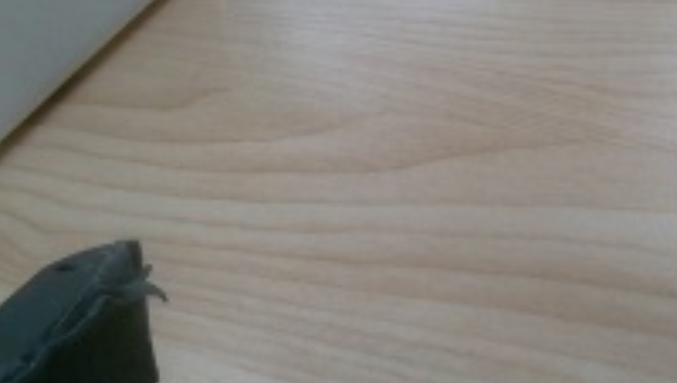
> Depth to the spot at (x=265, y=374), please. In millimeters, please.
149
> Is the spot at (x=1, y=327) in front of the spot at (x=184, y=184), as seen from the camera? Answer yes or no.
Yes
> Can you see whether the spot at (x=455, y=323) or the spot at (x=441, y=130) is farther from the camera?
spot at (x=441, y=130)
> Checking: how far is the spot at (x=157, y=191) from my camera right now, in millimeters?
201
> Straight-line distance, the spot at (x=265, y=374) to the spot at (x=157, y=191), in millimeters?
72
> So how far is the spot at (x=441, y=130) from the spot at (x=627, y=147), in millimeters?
47
